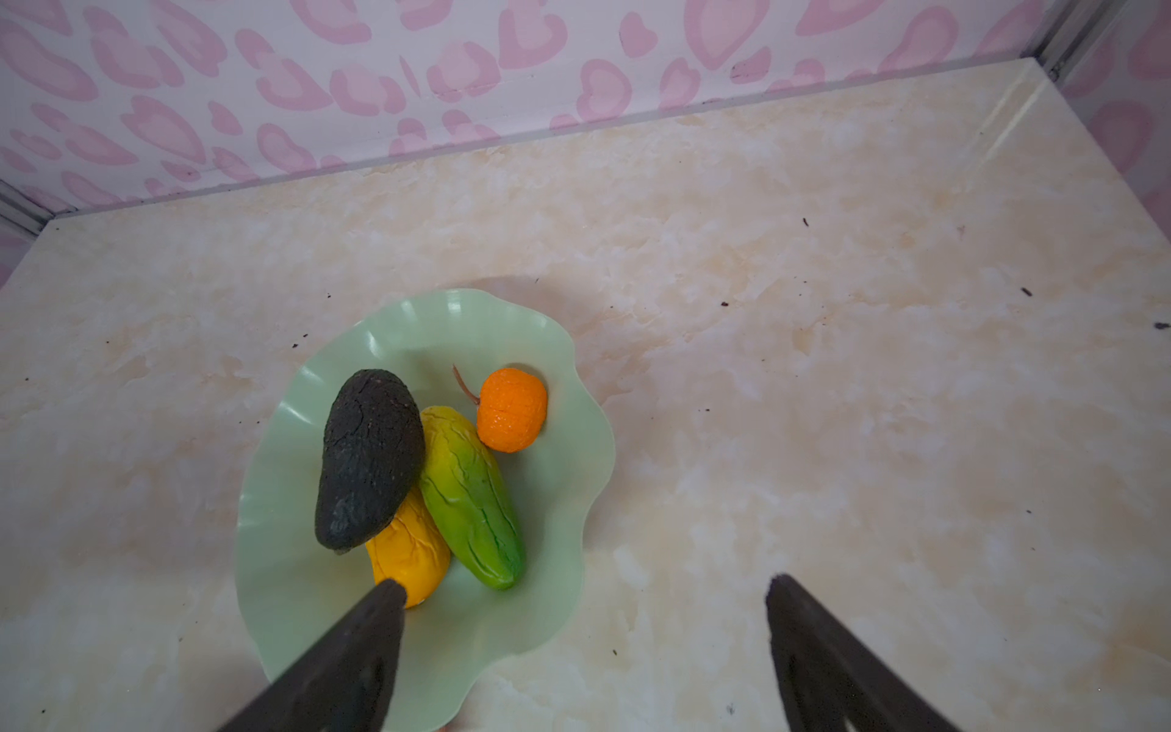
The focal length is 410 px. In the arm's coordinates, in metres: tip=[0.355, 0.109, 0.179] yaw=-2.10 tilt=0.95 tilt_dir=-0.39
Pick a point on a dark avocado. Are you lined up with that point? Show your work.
Dark avocado: at (372, 459)
Where the gripper would land if it went straight down: (633, 593)
Offset right in the picture ≈ -0.125 m
Offset up in the picture ≈ 0.060 m
Picture right, in the arm's axes = (cos(yaw), sin(yaw)) = (cos(-2.10), sin(-2.10)) = (-0.505, -0.863)
Picture up, in the arm's axes = (-sin(yaw), cos(yaw)) = (0.863, -0.505)
Move = offset right × picture right + offset up × picture up = -0.125 × (-0.505, -0.863) + 0.060 × (0.863, -0.505) = (0.115, 0.078) m
Target = tip + move = (0.355, 0.109) + (0.115, 0.078) = (0.470, 0.187) m
Distance to move = √(0.115² + 0.078²) = 0.139 m
Lined up (within 0.02 m)? 0.139 ≥ 0.02, so no
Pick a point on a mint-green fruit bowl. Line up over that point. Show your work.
Mint-green fruit bowl: at (298, 585)
Where the gripper would land if it went straight down: (633, 593)
Offset right in the picture ≈ -0.189 m
Offset up in the picture ≈ 0.006 m
Picture right, in the arm's axes = (cos(yaw), sin(yaw)) = (cos(-2.10), sin(-2.10)) = (-0.505, -0.863)
Picture up, in the arm's axes = (-sin(yaw), cos(yaw)) = (0.863, -0.505)
Move = offset right × picture right + offset up × picture up = -0.189 × (-0.505, -0.863) + 0.006 × (0.863, -0.505) = (0.101, 0.160) m
Target = tip + move = (0.355, 0.109) + (0.101, 0.160) = (0.456, 0.269) m
Distance to move = √(0.101² + 0.160²) = 0.189 m
Lined up to begin with (within 0.02 m)? 0.189 ≥ 0.02, so no
